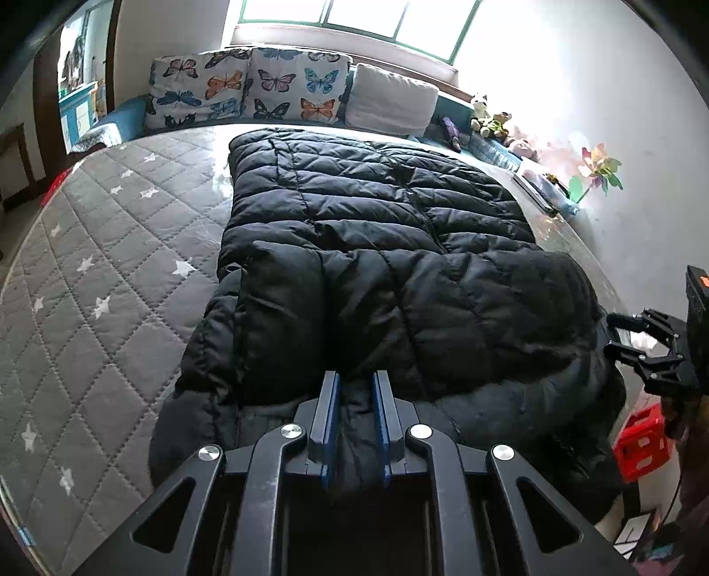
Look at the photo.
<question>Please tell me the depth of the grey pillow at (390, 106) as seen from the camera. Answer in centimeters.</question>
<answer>~169.7 centimeters</answer>
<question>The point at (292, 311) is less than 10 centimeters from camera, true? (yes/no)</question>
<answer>no</answer>
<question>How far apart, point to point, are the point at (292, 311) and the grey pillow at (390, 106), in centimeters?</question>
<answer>~220.2 centimeters</answer>
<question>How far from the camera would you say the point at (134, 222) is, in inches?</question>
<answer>~10.1 inches</answer>
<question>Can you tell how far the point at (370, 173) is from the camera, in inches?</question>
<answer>~14.4 inches</answer>
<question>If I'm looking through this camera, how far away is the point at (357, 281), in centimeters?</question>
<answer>~17.9 centimeters</answer>
